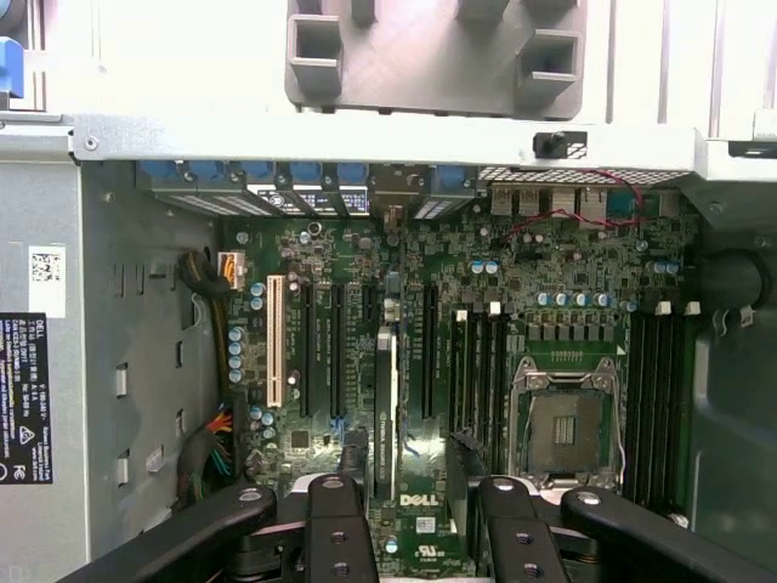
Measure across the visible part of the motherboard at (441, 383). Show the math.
Real size ~ 26.5 cm
Endpoints: (244, 401), (629, 366)
Apparent size = sqrt((629 - 244)**2 + (401 - 366)**2) = 387 px
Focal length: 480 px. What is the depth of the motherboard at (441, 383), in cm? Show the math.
Distance from the camera = focal length * real size / apparent size = 480 * 26.5 / 387 = 32.9 cm
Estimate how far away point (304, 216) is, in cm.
31.3
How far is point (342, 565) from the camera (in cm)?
7.7
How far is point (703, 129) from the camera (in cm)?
34.1
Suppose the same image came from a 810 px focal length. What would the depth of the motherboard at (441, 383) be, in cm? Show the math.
Distance from the camera = focal length * real size / apparent size = 810 * 26.5 / 387 = 55.5 cm
